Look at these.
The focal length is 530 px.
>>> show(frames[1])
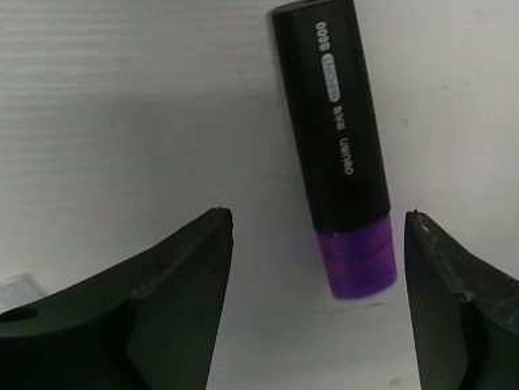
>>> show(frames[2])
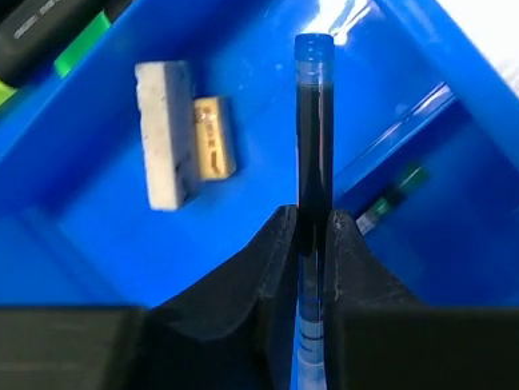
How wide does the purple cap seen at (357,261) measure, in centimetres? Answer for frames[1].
2.4
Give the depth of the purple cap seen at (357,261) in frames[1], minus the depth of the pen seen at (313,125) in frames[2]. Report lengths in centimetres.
5.0
